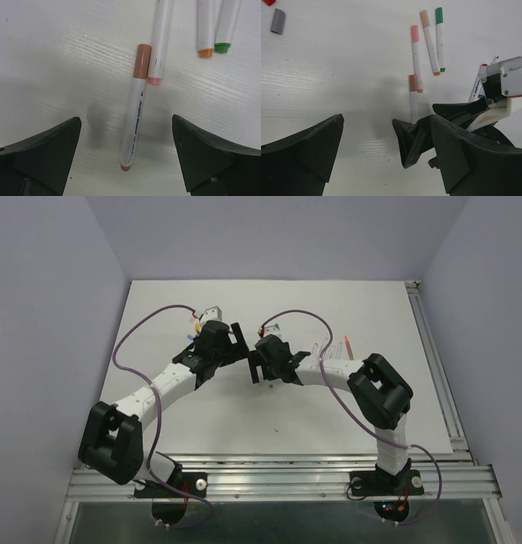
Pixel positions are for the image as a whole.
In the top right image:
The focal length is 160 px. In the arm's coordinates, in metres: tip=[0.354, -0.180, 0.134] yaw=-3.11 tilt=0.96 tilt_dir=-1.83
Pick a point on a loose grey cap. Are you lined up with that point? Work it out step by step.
Loose grey cap: at (278, 21)
Going straight down, the gripper lands at: (361, 111)
Gap right in the picture ≈ -0.113 m
Gap up in the picture ≈ 0.124 m
Picture right, in the arm's axes = (cos(yaw), sin(yaw)) = (cos(-3.11), sin(-3.11)) = (-1.000, -0.032)
Picture up, in the arm's axes = (-sin(yaw), cos(yaw)) = (0.032, -1.000)
Move = gap right × picture right + gap up × picture up = -0.113 × (-1.000, -0.032) + 0.124 × (0.032, -1.000) = (0.117, -0.120) m
New position = tip + move = (0.354, -0.180) + (0.117, -0.120) = (0.471, -0.300) m
Distance to move = √(0.117² + (-0.120)²) = 0.168 m
Lined up (within 0.02 m)? 0.168 ≥ 0.02, so no
